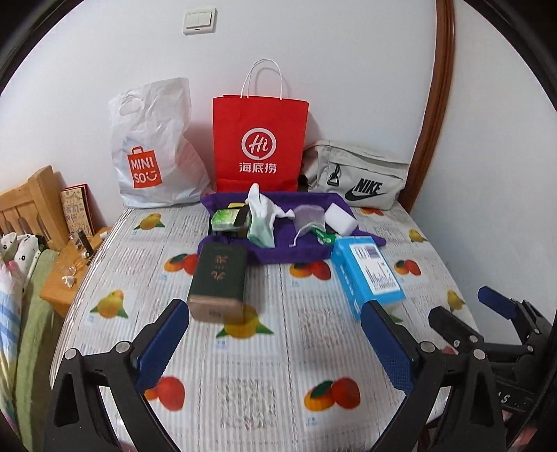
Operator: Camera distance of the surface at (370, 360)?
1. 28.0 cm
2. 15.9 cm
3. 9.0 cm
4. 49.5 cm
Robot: 1.
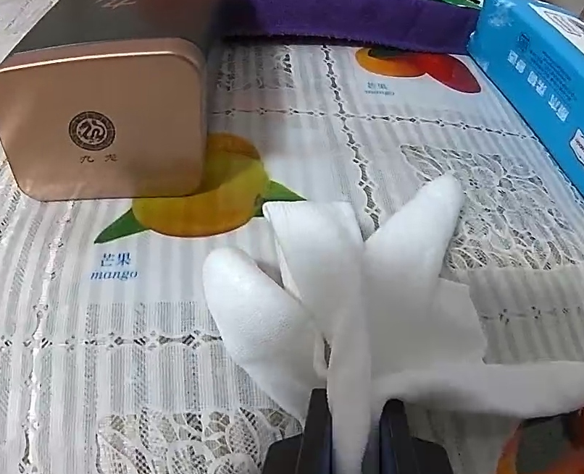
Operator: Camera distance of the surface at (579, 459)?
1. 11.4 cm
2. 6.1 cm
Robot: 1.
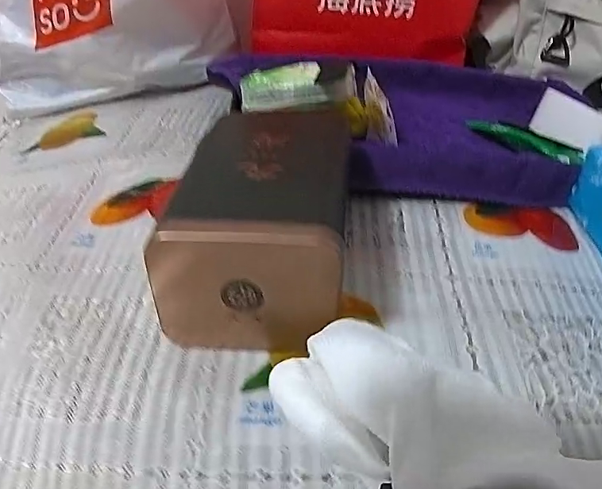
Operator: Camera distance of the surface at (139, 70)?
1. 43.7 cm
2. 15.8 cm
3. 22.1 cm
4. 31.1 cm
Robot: 1.
